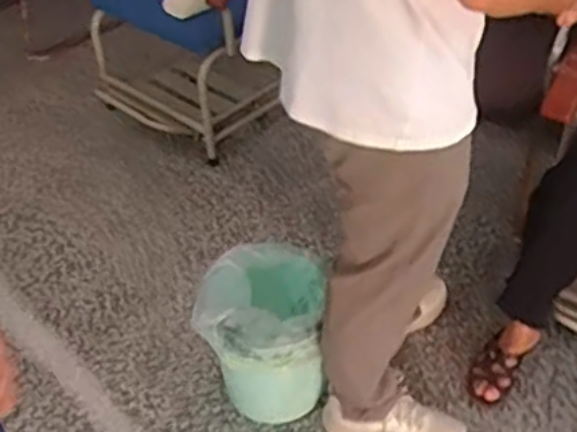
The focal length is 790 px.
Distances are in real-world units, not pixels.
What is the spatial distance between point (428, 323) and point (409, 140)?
86.1 cm

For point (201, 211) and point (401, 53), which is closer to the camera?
point (401, 53)

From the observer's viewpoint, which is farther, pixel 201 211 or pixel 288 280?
pixel 201 211

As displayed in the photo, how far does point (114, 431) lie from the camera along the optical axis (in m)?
1.598

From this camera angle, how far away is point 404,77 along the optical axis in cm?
94.3

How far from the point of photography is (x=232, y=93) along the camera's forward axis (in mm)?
2220

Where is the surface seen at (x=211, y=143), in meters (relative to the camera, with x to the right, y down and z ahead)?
(-0.213, -0.202, 2.192)

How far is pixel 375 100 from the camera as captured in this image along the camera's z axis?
3.191 ft

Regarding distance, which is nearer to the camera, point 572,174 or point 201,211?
point 572,174

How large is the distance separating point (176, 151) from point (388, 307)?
117.6 cm

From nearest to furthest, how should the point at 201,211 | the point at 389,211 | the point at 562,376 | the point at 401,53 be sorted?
the point at 401,53 < the point at 389,211 < the point at 562,376 < the point at 201,211

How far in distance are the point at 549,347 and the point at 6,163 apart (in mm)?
1530

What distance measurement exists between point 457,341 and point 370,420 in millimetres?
349

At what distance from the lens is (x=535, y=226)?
5.007ft

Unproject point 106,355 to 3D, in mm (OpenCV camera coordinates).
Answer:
(-394, 303, 1736)

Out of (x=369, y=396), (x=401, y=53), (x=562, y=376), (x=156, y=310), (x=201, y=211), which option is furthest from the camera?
(x=201, y=211)

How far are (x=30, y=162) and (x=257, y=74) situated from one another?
688 millimetres

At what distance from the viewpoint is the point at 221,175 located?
223.9 centimetres

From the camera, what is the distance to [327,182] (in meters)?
2.085

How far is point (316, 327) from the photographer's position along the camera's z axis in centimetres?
141.1

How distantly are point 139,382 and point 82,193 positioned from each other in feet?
2.179

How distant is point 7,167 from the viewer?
2.240 metres

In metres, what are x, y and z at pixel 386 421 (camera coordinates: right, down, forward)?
(0.183, 0.382, 1.483)
